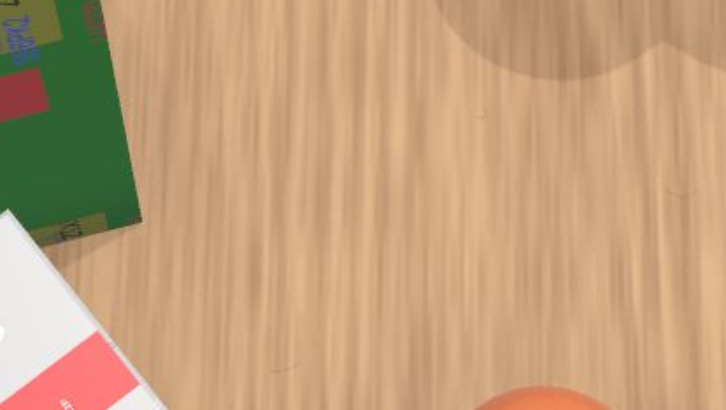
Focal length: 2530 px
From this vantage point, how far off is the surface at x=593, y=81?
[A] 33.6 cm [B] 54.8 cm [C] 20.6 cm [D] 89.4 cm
B
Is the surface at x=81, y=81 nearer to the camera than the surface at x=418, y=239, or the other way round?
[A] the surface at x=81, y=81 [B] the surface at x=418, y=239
A
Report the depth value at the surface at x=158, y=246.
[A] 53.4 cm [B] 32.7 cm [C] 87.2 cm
A
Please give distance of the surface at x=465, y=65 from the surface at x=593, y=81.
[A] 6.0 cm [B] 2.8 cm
B
